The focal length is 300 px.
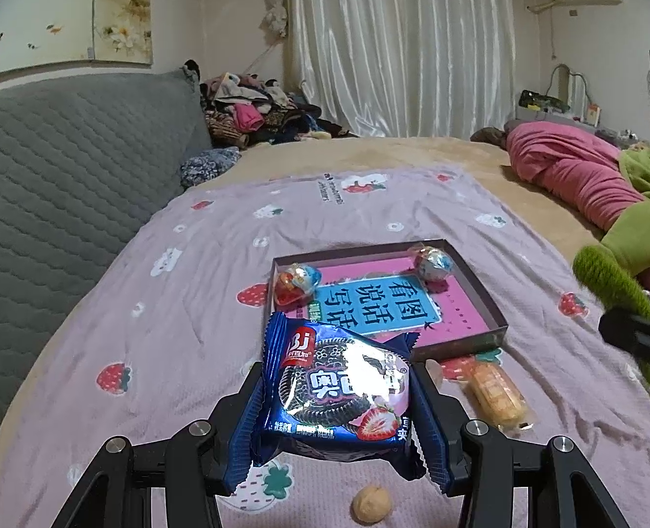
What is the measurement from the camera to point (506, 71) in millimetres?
2189

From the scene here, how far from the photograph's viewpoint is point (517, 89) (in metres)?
2.288

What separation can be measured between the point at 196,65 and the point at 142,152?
1.267 m

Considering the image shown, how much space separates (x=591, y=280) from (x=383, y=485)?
233 millimetres

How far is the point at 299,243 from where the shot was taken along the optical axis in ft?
1.889

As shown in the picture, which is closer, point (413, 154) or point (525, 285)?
point (525, 285)

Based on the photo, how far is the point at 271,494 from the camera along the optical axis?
211 mm

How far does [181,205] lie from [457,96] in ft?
8.703

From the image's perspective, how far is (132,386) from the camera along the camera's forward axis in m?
0.314

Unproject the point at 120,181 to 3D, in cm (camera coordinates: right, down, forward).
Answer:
(-63.5, -26.8, 75.8)

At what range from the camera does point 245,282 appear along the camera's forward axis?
499 mm

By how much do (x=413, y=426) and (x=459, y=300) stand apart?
362mm

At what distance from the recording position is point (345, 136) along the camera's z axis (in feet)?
6.963

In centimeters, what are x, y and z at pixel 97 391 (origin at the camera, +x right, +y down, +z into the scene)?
(-31.6, 16.2, 29.8)

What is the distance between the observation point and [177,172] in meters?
1.133

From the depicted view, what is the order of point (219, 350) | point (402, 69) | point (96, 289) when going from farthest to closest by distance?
1. point (402, 69)
2. point (96, 289)
3. point (219, 350)

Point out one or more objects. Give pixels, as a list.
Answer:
- bed (395,161)
- grey quilted headboard (53,175)
